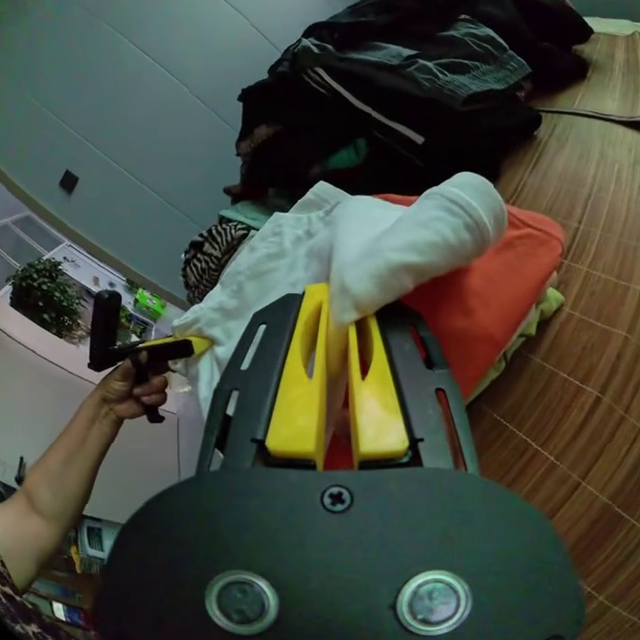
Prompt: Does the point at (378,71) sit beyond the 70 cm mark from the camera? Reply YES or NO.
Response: NO

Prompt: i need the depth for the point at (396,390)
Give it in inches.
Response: 2.9 in

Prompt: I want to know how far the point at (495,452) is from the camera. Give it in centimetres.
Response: 19.2 cm

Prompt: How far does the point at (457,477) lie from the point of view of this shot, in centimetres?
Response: 4.7 cm

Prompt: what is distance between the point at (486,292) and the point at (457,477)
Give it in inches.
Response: 7.5 in

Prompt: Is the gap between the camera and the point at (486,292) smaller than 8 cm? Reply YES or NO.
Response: NO

